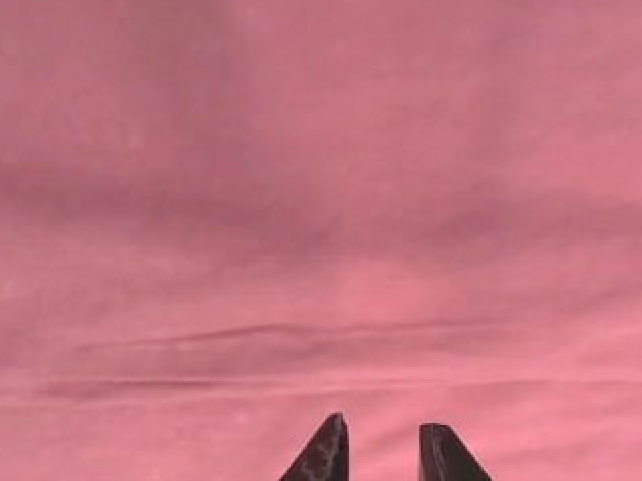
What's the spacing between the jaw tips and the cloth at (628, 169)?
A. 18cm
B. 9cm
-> B. 9cm
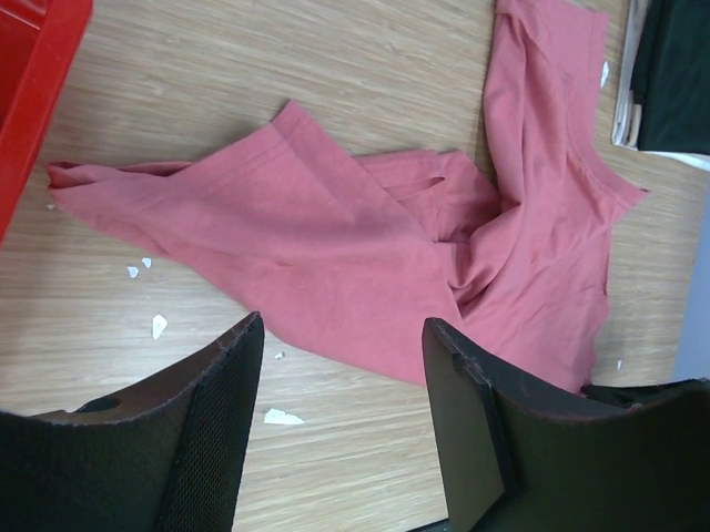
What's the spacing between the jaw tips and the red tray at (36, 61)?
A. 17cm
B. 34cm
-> A. 17cm
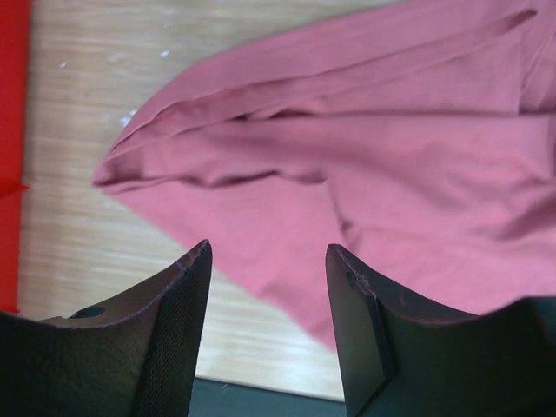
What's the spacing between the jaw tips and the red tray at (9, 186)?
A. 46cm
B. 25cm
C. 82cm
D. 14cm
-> B. 25cm
